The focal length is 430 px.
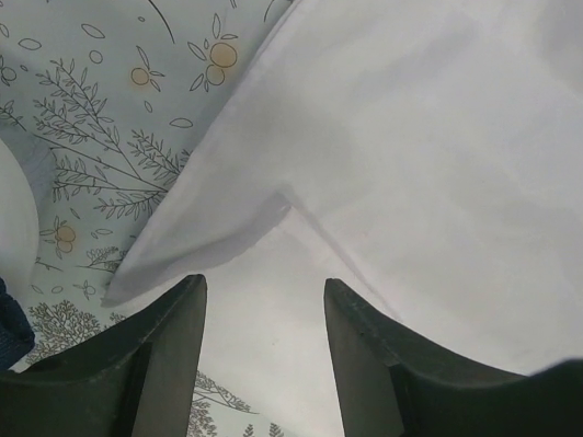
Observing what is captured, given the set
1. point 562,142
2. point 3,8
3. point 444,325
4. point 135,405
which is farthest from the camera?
point 444,325

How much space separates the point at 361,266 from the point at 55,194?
173 millimetres

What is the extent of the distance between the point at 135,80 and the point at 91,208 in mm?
73

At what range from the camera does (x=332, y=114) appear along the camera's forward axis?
0.712ft

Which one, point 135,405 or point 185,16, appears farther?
point 185,16

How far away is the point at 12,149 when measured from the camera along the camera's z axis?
198 mm

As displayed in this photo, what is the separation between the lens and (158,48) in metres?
0.205

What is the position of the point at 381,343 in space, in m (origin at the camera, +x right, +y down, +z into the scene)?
(0.018, 0.026, 0.088)

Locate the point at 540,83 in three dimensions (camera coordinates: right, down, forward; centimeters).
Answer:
(12.1, -6.5, 21.6)

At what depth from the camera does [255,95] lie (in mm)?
200

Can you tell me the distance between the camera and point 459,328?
26.0cm

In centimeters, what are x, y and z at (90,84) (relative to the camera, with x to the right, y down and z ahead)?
(-9.9, -6.6, 20.9)

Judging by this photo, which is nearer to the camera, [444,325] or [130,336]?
[130,336]

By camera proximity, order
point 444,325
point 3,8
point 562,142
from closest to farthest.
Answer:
point 3,8
point 562,142
point 444,325

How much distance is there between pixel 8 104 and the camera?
210 mm

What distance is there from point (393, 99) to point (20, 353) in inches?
7.42

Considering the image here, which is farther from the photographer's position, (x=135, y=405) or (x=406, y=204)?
(x=406, y=204)

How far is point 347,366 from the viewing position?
105 millimetres

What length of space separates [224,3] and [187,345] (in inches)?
6.18

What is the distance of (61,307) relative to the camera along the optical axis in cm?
24.9

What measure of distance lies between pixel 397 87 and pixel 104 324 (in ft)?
0.701

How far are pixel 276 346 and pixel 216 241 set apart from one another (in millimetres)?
81

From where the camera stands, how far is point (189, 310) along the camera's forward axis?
12.0cm
